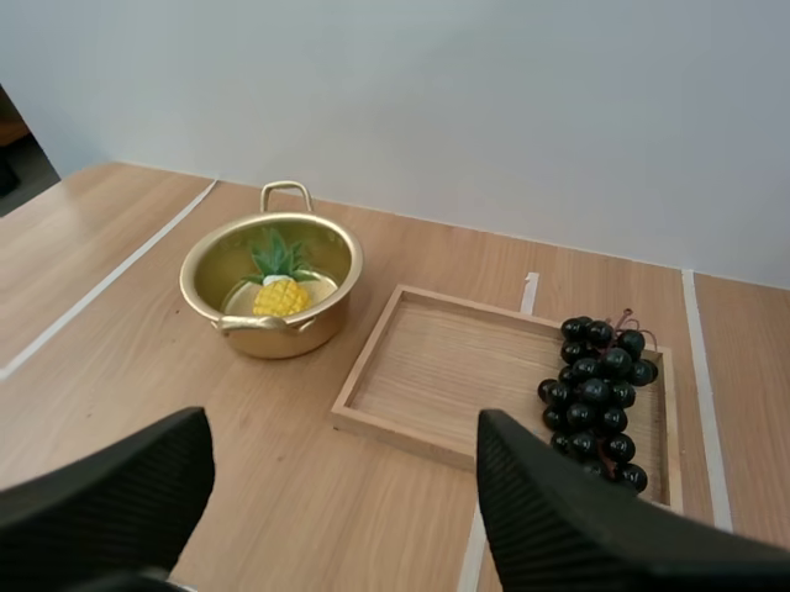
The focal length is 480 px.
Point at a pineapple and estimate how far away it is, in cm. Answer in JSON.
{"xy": [282, 296], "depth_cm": 43.2}
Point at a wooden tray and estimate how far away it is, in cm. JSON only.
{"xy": [458, 370], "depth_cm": 42.9}
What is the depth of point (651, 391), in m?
0.411
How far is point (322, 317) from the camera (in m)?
0.420
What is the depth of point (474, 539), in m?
0.334
